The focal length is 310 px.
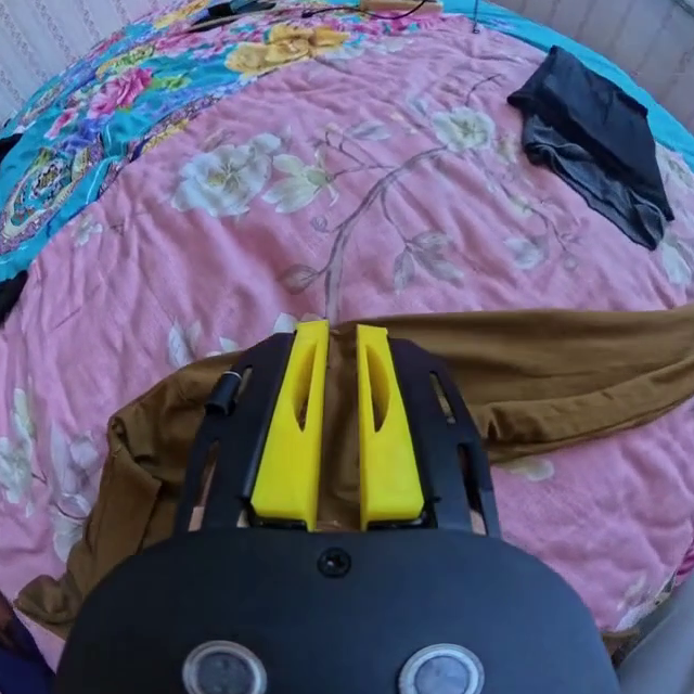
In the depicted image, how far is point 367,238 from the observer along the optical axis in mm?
250

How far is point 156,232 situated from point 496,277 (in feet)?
1.079

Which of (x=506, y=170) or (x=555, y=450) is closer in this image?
(x=555, y=450)

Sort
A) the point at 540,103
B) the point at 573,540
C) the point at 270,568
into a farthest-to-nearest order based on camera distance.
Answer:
1. the point at 540,103
2. the point at 573,540
3. the point at 270,568

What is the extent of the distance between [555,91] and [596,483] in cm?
45.7

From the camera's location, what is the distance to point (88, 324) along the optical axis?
244 mm

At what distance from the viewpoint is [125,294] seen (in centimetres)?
24.9

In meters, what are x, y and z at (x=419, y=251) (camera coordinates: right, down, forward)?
(0.062, -0.082, 0.249)

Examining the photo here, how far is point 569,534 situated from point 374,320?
24.2 cm

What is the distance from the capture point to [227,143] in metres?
0.288

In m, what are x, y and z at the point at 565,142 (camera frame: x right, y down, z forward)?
(0.277, -0.249, 0.268)

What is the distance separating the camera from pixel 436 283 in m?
0.244

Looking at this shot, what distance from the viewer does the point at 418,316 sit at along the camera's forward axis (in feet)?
0.775

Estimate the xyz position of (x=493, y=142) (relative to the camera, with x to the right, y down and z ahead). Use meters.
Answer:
(0.174, -0.236, 0.283)

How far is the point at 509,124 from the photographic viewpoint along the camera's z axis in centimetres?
28.8

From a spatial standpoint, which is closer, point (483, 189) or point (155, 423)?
point (155, 423)

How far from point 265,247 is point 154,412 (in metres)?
0.166

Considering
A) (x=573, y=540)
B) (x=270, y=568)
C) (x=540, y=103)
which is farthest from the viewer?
(x=540, y=103)

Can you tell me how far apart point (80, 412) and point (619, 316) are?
52.6 cm

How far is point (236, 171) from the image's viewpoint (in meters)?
0.272

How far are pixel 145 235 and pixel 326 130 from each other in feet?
0.741

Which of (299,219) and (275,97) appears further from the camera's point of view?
(275,97)

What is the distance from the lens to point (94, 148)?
328 millimetres
